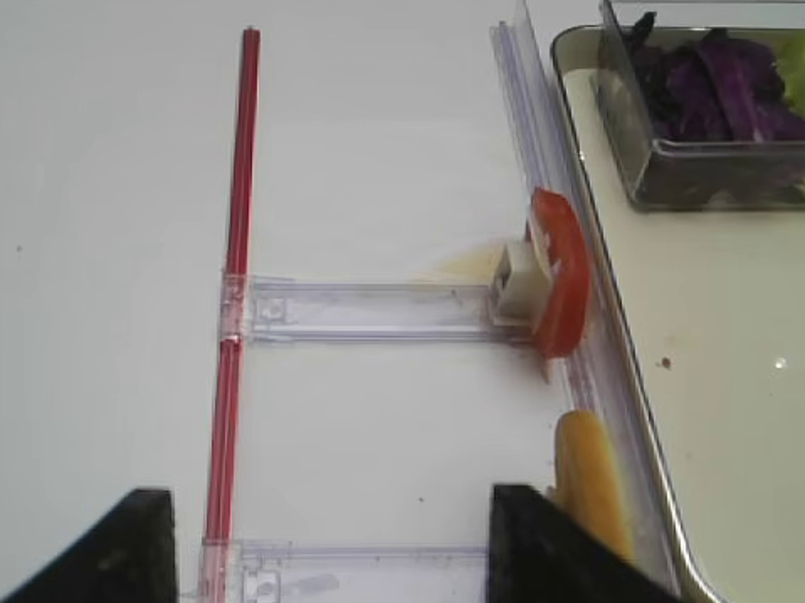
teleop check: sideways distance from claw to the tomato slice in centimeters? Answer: 10 centimetres right
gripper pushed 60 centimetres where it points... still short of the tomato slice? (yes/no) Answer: no
